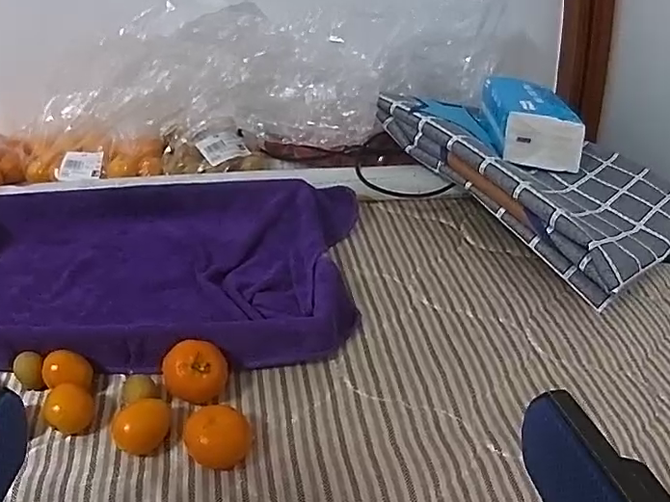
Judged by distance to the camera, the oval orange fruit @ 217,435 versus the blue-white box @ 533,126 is closer.
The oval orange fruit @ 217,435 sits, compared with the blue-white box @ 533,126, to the left in the photo.
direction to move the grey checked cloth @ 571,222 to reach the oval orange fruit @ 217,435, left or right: left
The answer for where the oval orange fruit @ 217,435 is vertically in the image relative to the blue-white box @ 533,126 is down.
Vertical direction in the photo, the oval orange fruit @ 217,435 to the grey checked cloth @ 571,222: up.
